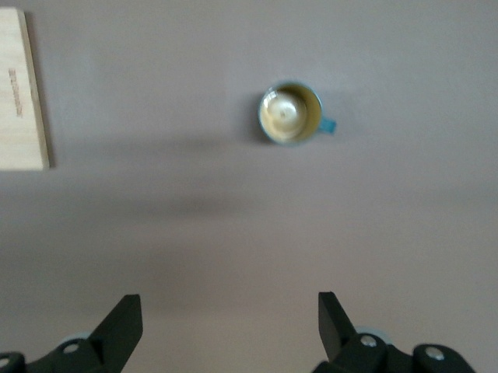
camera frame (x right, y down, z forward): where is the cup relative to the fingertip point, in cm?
(7.4, -17.8, 30.6)

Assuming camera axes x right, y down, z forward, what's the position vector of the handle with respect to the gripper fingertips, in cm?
(12.8, -15.3, 29.4)

